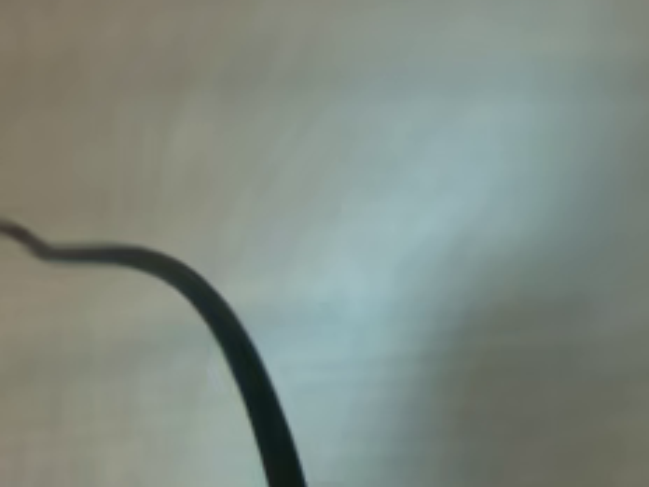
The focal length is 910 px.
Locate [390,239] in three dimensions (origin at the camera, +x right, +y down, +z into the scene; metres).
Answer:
(0.026, -0.002, 0.361)

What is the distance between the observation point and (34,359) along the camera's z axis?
383 mm

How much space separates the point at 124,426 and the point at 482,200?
17.3 cm

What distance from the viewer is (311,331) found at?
365 millimetres

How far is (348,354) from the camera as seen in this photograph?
36.2cm

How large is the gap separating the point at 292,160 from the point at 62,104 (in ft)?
0.334

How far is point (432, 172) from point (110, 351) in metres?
0.152

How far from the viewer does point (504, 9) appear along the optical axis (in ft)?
1.169

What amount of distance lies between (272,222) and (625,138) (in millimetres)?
141

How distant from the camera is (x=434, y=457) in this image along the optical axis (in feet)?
1.164

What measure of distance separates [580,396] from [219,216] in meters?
0.159

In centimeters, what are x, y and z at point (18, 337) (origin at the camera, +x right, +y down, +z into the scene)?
(-13.0, 4.0, 38.5)

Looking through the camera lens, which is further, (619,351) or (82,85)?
(82,85)

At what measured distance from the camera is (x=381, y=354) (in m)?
0.360

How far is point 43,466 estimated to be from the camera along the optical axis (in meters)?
0.381

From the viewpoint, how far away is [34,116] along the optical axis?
15.25 inches

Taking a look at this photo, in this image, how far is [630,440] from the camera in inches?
13.49

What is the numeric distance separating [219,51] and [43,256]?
0.113 meters

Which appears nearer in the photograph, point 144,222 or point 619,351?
point 619,351

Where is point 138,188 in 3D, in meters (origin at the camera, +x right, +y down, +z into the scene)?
(-0.077, -0.022, 0.379)
